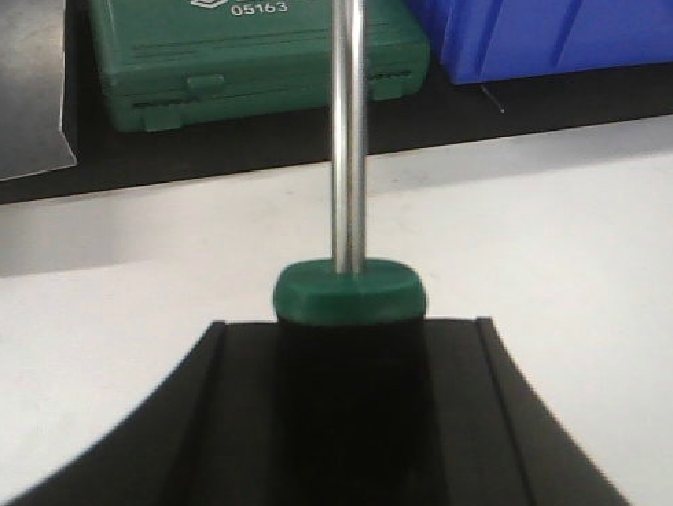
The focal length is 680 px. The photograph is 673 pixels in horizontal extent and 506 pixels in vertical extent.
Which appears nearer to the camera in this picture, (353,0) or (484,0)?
(353,0)

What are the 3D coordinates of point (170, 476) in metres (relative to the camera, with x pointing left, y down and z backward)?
(0.017, 0.023, -0.075)

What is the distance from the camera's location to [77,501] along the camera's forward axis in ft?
0.236

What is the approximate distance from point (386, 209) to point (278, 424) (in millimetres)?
610

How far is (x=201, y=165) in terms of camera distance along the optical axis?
0.698 metres

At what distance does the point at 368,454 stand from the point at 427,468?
2.3 centimetres

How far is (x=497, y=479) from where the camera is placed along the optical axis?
0.244ft

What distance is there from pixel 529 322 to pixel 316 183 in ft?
0.836

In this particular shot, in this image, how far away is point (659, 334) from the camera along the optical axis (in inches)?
24.43

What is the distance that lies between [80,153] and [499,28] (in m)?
0.458

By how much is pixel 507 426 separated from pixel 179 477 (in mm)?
38

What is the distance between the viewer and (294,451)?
0.092 meters

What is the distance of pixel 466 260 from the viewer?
0.659 metres

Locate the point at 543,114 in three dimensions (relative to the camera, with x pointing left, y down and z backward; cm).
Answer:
(-24.6, -16.4, -79.5)

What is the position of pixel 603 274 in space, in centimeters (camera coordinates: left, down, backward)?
(-26.0, 2.0, -66.2)

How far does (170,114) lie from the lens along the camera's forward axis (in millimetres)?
668

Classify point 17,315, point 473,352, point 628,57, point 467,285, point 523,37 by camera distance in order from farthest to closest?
1. point 628,57
2. point 523,37
3. point 467,285
4. point 17,315
5. point 473,352

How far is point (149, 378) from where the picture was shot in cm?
55.1

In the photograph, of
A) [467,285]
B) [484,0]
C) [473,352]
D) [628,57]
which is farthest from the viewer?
[628,57]

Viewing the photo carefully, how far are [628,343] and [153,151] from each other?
488 mm

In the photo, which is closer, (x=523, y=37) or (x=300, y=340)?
(x=300, y=340)

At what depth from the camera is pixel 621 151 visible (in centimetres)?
78.5

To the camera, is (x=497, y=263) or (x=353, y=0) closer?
(x=353, y=0)
